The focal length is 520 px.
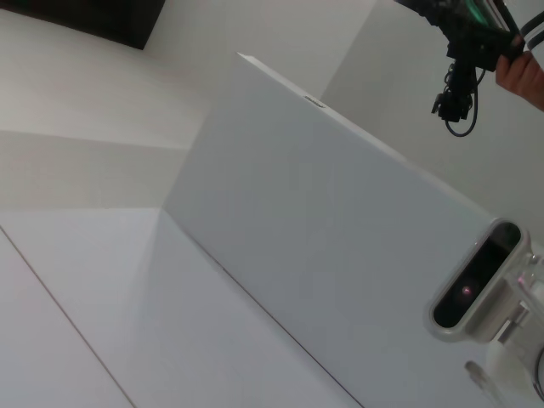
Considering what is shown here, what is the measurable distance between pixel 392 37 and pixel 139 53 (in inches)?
44.50

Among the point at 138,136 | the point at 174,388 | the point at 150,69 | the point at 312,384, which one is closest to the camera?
the point at 174,388

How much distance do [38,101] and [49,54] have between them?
0.393m

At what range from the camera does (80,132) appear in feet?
4.121

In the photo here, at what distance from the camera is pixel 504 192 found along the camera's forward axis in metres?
1.362

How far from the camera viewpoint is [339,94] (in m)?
1.645

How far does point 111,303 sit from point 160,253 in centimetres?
19.0

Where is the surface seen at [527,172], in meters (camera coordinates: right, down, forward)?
(0.662, -0.085, 1.325)

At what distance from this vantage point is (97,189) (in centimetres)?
105.7

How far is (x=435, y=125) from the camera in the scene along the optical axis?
1470mm

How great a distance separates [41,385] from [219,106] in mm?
588

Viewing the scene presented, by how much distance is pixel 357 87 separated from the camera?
5.280 feet

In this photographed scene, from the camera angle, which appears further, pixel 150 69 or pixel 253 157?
pixel 150 69

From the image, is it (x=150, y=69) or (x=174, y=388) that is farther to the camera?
(x=150, y=69)

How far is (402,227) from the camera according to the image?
81.4 cm

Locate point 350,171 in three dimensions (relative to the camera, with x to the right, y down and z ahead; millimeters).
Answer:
(140, -58, 858)

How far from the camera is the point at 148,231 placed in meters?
1.014

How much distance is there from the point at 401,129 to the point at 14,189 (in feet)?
3.463

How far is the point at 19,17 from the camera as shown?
1803 mm

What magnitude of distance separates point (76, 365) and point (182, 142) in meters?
0.950

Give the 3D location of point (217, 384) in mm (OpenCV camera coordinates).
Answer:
(-71, 259, 756)

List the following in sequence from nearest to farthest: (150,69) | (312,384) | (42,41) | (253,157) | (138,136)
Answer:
(312,384) → (253,157) → (138,136) → (42,41) → (150,69)
